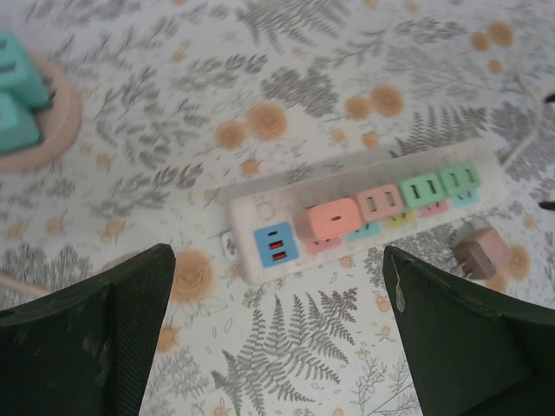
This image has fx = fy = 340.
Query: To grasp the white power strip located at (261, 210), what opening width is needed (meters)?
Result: Around 0.074 m across.
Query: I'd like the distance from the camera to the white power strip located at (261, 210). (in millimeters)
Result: Roughly 302 mm.
